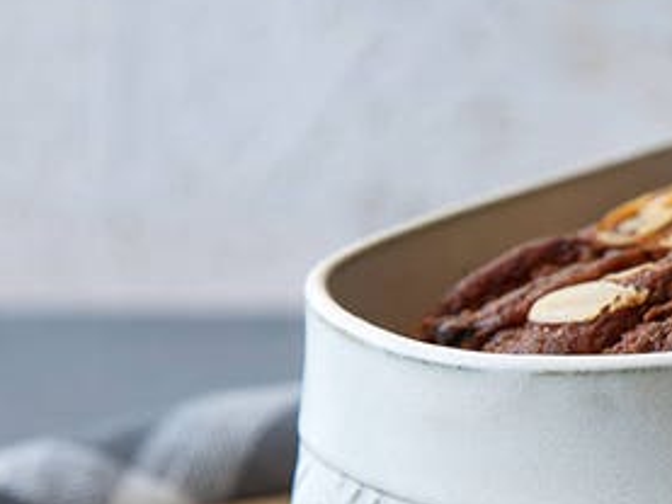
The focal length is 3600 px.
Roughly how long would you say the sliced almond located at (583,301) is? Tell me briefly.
Approximately 2.2 centimetres.
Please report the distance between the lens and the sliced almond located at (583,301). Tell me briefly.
Roughly 67.1 centimetres.
